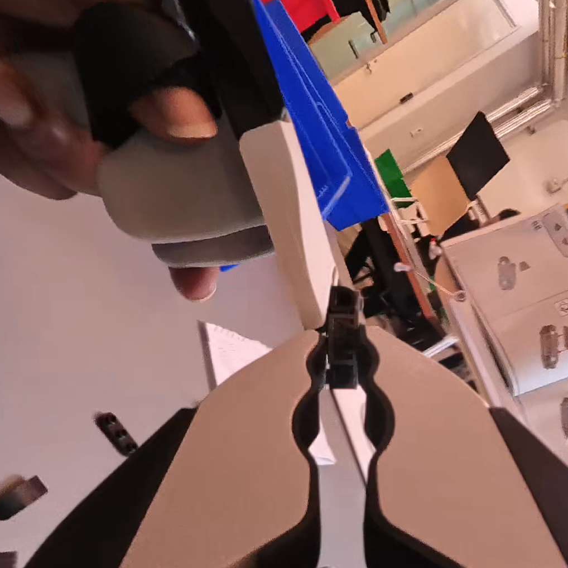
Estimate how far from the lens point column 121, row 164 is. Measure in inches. 5.5 in
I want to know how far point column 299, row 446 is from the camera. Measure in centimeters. 8.4 cm
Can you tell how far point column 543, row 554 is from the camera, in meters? 0.055 m
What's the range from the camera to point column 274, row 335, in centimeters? 41.2 cm
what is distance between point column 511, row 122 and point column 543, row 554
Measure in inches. 232.2 in
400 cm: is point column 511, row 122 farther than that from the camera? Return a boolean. true
